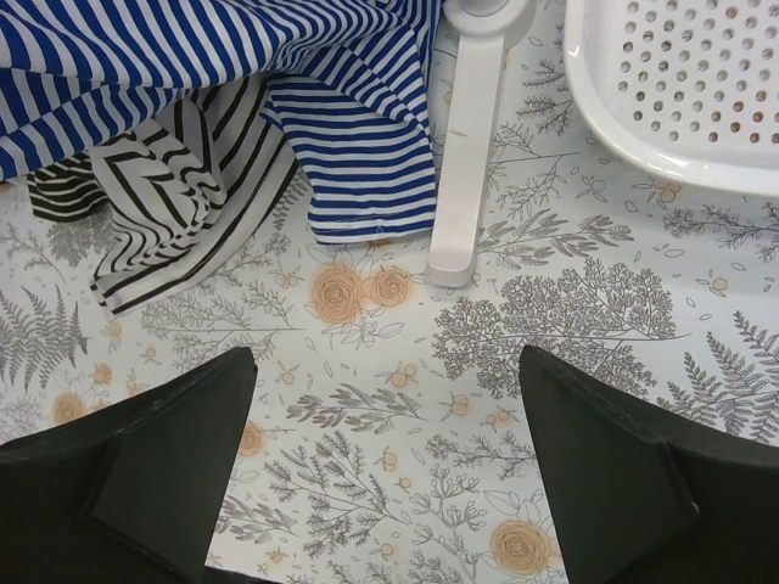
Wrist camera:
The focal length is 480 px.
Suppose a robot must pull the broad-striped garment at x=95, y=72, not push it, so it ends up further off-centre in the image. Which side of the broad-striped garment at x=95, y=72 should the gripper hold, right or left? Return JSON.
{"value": "left"}
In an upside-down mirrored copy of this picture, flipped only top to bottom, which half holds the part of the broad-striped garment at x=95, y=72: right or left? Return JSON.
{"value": "left"}
